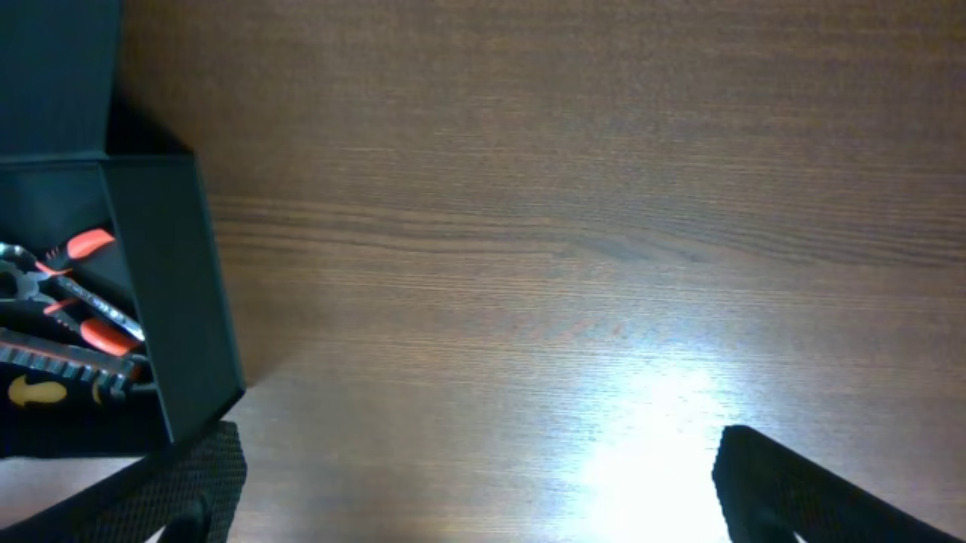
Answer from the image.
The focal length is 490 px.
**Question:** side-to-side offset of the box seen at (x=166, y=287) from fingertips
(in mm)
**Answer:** 193 millimeters to the left

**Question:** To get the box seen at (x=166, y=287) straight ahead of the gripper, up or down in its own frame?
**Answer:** down

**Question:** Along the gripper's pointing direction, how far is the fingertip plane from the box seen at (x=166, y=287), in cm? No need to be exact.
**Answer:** about 19 centimeters

